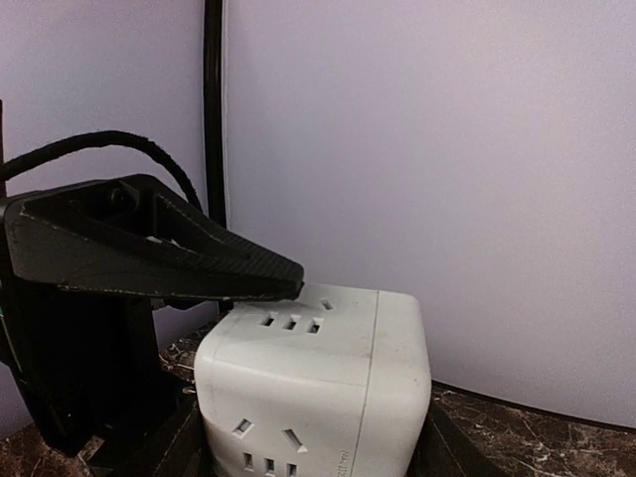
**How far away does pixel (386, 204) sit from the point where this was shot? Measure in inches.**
22.4 inches

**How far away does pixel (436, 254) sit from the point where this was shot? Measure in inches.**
21.3 inches

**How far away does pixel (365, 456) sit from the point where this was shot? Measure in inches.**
2.8 inches

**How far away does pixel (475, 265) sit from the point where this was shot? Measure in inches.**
19.9 inches

